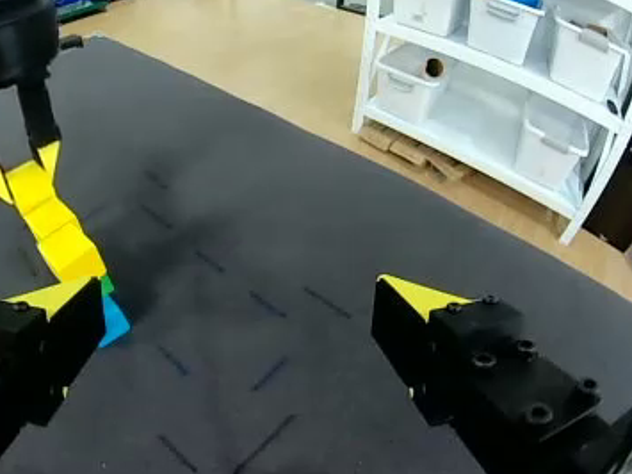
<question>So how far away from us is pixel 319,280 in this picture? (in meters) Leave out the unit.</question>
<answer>0.318</answer>
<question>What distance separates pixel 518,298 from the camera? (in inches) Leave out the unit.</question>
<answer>12.6</answer>
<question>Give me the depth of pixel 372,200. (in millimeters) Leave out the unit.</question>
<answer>386</answer>
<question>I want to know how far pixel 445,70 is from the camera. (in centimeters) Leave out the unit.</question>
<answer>142.2</answer>
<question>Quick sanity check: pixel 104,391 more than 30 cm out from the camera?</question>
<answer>Nope</answer>
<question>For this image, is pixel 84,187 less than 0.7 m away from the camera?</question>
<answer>Yep</answer>
